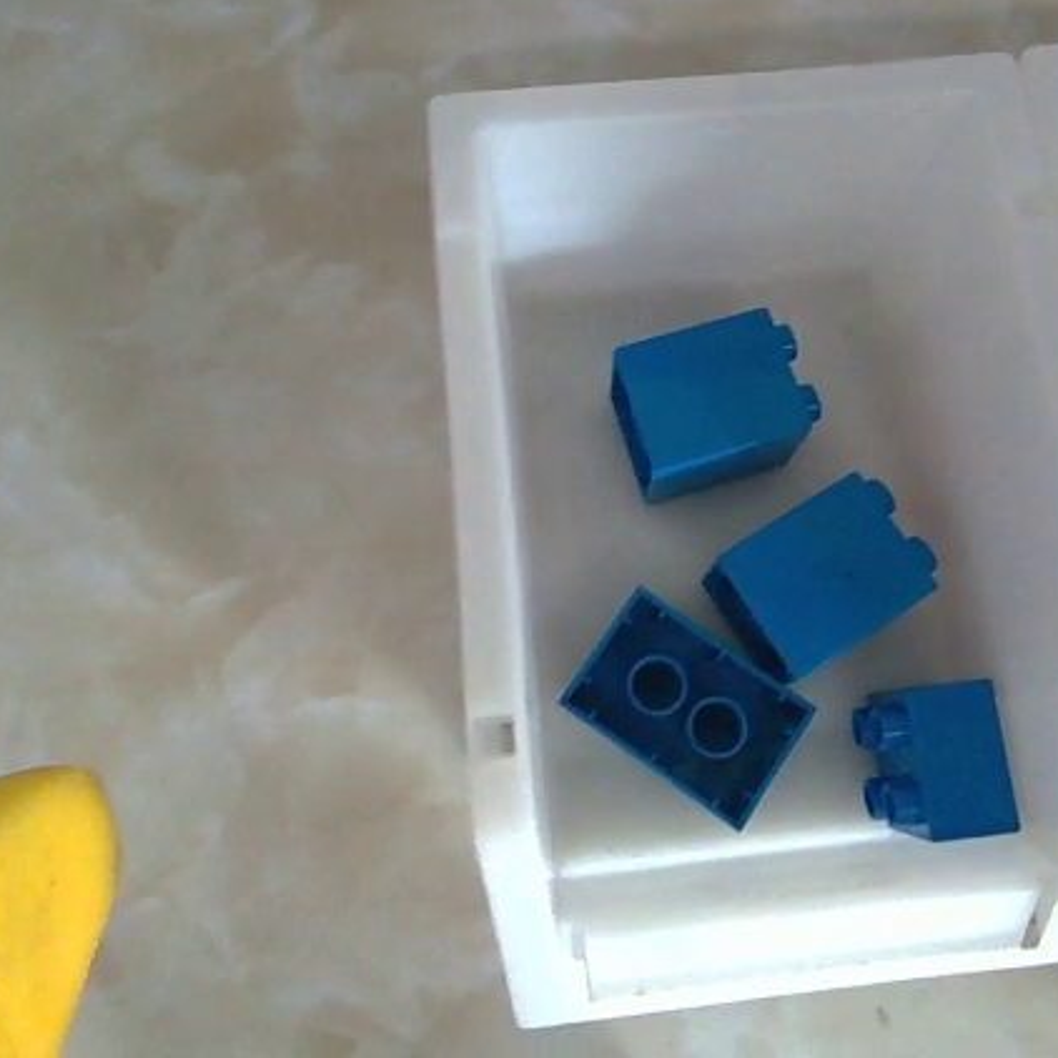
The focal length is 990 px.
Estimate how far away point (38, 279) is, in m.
0.269
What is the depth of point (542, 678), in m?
0.241
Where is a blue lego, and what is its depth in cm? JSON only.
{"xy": [658, 688], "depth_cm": 22.2}
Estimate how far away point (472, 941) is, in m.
0.226
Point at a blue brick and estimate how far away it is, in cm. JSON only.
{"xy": [831, 570], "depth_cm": 21.6}
